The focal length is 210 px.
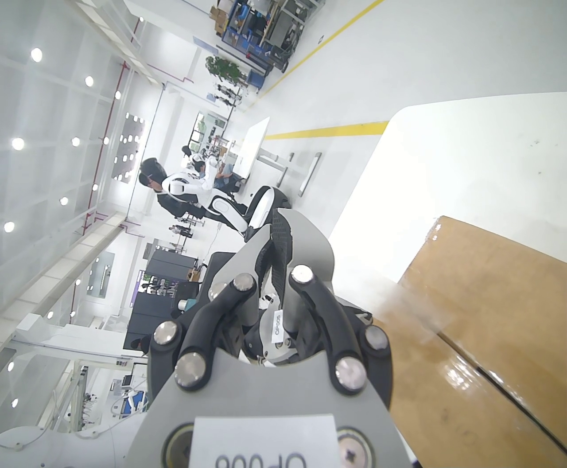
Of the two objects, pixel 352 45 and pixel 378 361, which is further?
pixel 352 45

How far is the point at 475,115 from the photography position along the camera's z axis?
38.2 cm

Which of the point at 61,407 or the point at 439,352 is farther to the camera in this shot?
the point at 61,407

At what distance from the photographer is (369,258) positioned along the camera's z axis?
533mm

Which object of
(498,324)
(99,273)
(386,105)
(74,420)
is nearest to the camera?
(498,324)

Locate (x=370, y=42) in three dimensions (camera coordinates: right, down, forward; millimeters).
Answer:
(920, -1755, 1881)

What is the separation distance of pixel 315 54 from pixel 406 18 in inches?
72.15

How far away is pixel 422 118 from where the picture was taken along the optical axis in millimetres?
496

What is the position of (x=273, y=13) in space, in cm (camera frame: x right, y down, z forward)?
(-1.7, -407.7, 376.8)

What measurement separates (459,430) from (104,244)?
7.98m

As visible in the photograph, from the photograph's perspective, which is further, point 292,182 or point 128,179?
point 128,179

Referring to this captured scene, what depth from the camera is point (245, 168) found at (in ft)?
6.83

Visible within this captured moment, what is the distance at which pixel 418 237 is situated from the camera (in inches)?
17.10

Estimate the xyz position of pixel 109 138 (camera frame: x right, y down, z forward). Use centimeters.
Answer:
(-487.6, -260.5, 606.7)

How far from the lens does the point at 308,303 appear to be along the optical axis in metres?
0.08

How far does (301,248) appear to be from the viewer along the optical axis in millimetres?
102

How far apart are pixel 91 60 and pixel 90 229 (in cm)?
456.1

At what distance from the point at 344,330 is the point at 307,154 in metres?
2.45

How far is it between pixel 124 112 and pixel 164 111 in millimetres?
1101

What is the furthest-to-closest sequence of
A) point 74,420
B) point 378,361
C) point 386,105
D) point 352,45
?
point 74,420
point 352,45
point 386,105
point 378,361

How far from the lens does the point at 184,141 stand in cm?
656.8

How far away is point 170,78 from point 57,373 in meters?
8.52

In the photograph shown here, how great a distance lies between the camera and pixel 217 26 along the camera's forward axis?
4139 millimetres
